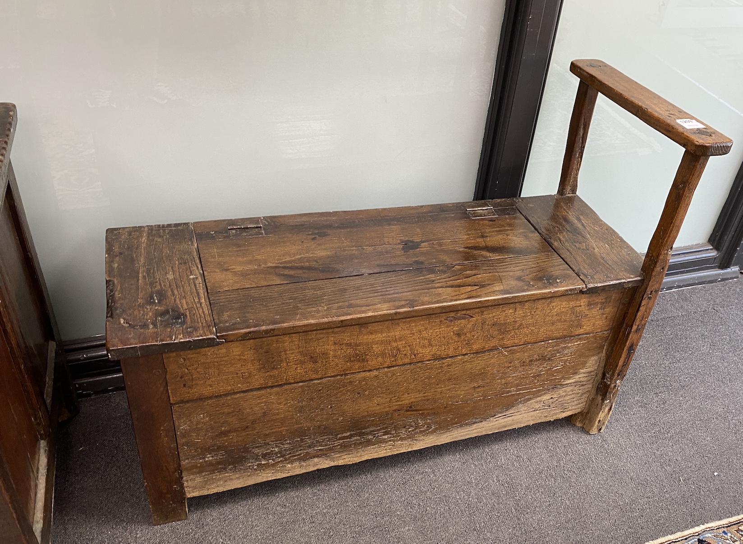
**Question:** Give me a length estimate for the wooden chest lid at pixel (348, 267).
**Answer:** I'd say 1.07 m.

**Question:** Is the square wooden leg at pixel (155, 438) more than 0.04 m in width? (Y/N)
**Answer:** Y

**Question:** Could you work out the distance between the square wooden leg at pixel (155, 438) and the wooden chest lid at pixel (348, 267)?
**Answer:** Around 0.52 m.

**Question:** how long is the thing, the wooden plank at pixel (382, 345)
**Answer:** 0.91 m, roughly.

